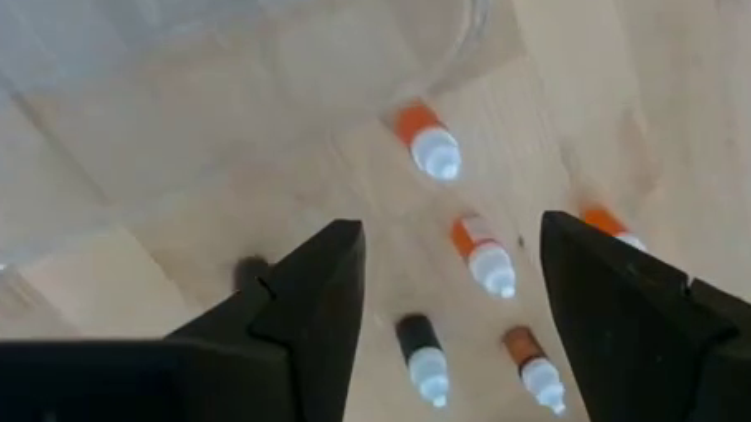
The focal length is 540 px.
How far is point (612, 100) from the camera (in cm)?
25.8
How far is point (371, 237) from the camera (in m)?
0.254
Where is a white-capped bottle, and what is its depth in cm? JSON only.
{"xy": [487, 258], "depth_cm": 24.4}
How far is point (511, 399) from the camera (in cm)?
31.9
